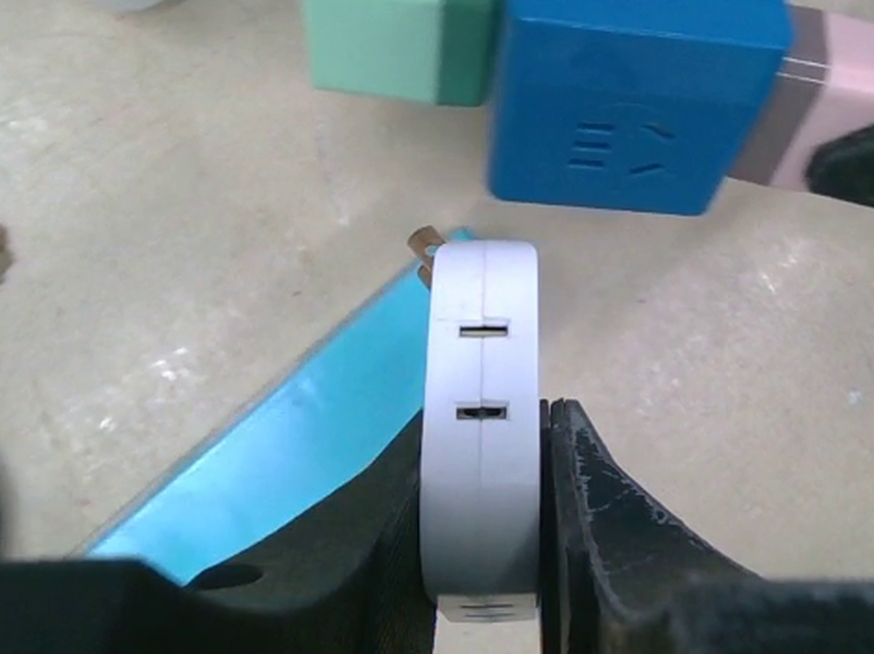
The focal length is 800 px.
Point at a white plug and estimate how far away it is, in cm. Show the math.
Position in the image: (485, 333)
Endpoints: (424, 431), (538, 431)
Apparent size = 538 - 424 = 114 px
Real size: about 1.6 cm
Distance from the camera = focal length * real size / apparent size = 800 * 1.6 / 114 = 11.2 cm
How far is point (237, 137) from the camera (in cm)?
24.0
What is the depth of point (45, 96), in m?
0.227
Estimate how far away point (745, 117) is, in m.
0.173
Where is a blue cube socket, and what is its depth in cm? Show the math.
Position in the image: (647, 24)
Endpoints: (506, 23), (786, 47)
Apparent size = sqrt((786 - 506)^2 + (47 - 23)^2) = 281 px
Real size: about 5.6 cm
Distance from the camera = focal length * real size / apparent size = 800 * 5.6 / 281 = 15.9 cm
